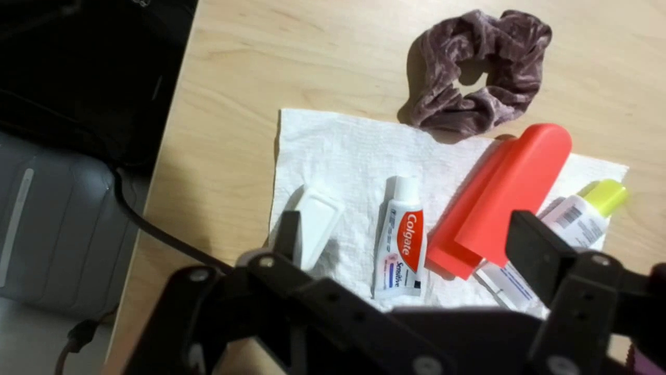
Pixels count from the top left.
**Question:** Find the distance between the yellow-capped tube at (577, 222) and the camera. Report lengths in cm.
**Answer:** That's 28.7 centimetres.

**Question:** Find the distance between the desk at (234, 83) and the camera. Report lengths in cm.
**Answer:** That's 26.3 centimetres.

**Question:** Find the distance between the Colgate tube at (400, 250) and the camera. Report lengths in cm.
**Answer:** That's 27.7 centimetres.

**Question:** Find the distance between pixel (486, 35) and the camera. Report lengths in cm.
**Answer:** That's 24.9 centimetres.

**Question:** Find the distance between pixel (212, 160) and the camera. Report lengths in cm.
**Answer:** That's 26.9 centimetres.

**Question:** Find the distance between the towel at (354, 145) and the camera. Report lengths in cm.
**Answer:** That's 27.7 centimetres.

